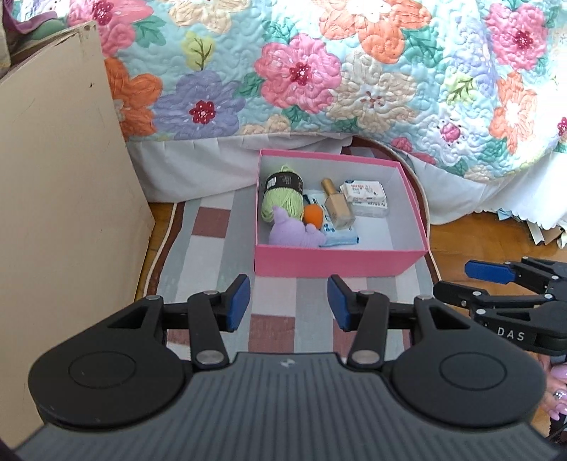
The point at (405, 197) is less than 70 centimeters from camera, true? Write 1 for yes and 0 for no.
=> 1
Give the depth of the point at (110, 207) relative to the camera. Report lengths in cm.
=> 29.2 centimeters.
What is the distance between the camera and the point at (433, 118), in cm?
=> 37.0 centimeters.
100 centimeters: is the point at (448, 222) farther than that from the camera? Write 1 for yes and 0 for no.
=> 0
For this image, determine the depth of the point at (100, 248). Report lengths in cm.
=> 27.0 centimeters.
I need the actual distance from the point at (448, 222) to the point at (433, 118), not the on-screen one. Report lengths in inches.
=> 10.8 inches.
